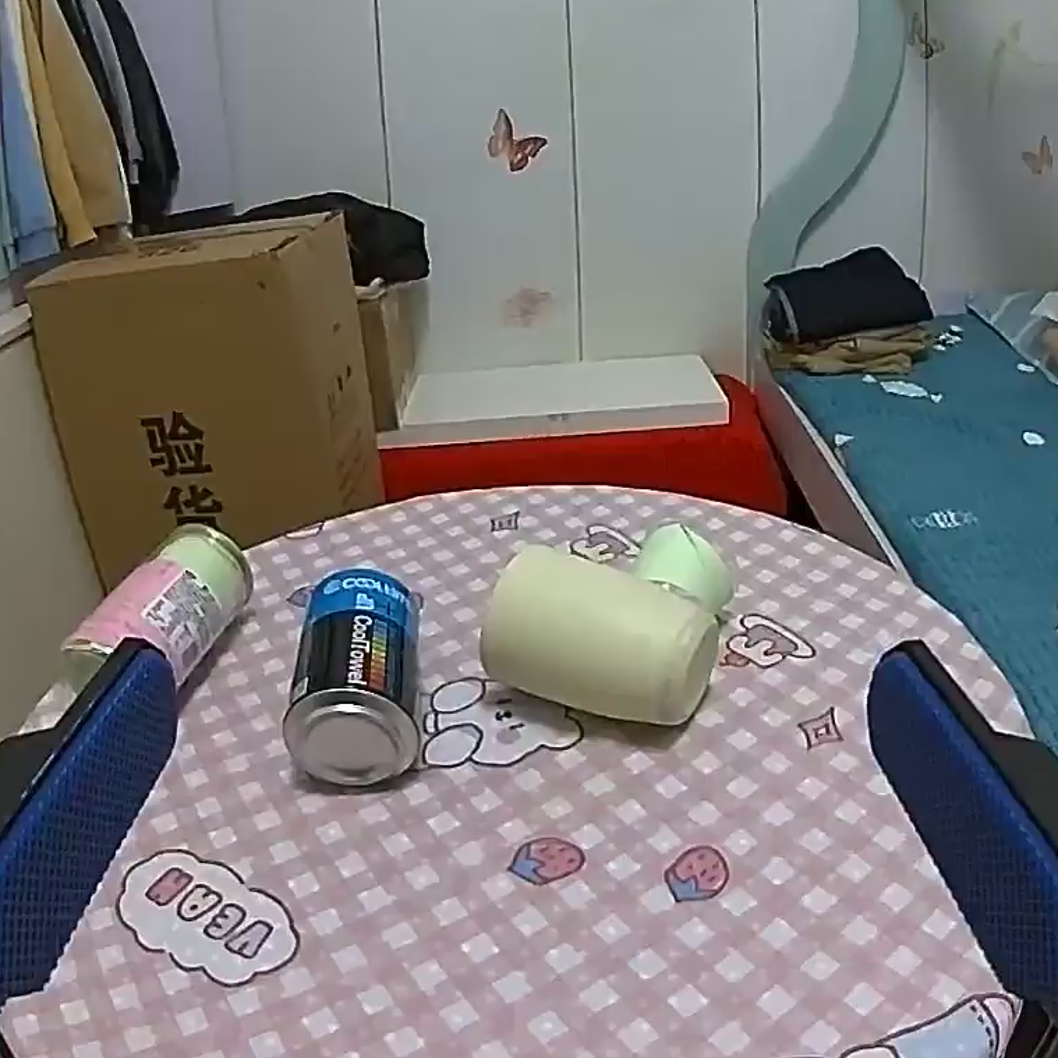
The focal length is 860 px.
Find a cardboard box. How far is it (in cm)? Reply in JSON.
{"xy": [389, 308], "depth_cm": 164.4}
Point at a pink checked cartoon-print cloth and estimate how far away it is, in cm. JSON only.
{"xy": [590, 1007], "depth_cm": 27.0}
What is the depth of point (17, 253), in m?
1.24
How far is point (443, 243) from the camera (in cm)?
183.4
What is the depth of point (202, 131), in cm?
167.4
